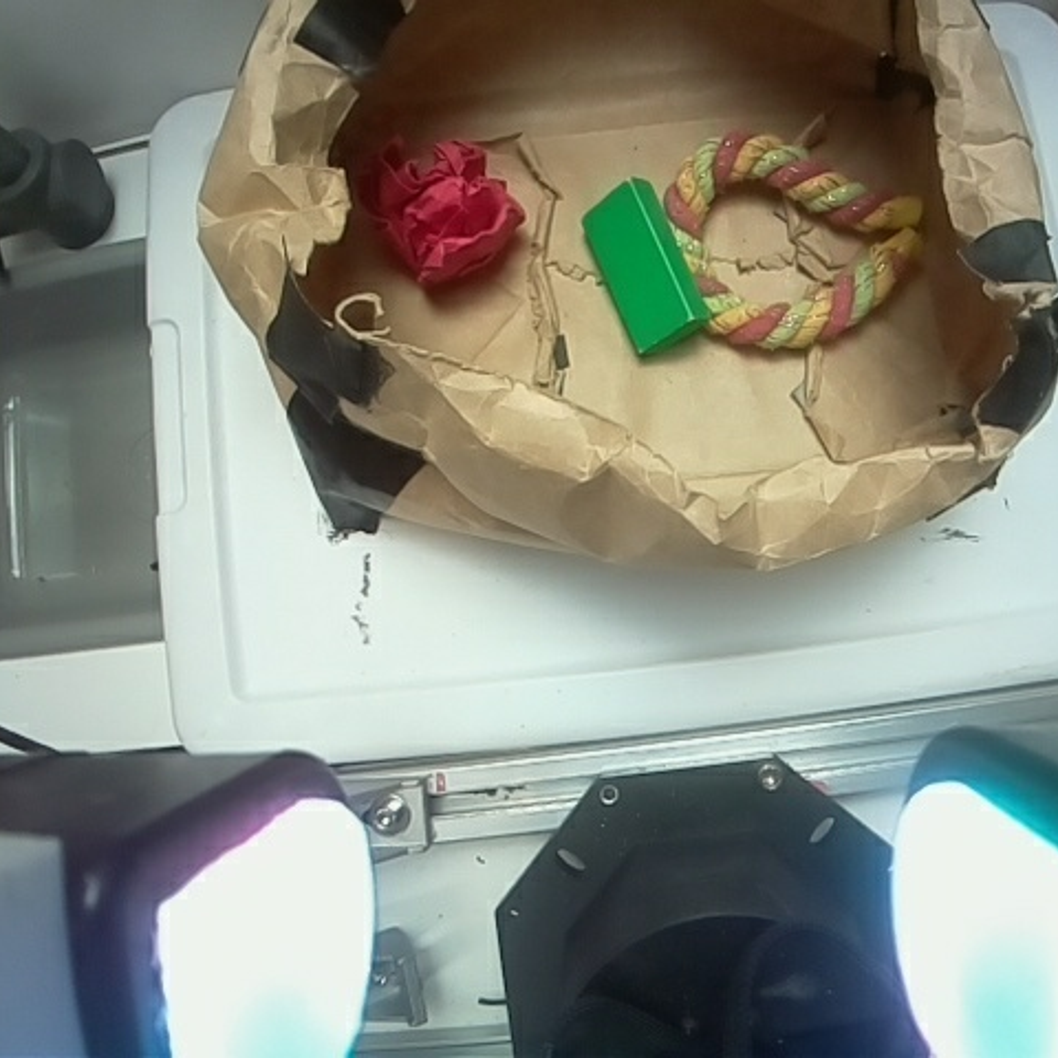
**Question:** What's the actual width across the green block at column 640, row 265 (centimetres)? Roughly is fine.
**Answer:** Around 3 centimetres, I'd say.

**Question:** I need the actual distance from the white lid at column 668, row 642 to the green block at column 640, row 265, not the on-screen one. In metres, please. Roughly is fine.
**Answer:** That's roughly 0.14 metres.

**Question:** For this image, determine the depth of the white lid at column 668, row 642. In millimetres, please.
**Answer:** About 275 millimetres from the camera.

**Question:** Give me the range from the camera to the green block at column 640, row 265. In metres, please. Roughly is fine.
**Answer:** Close to 0.27 metres.

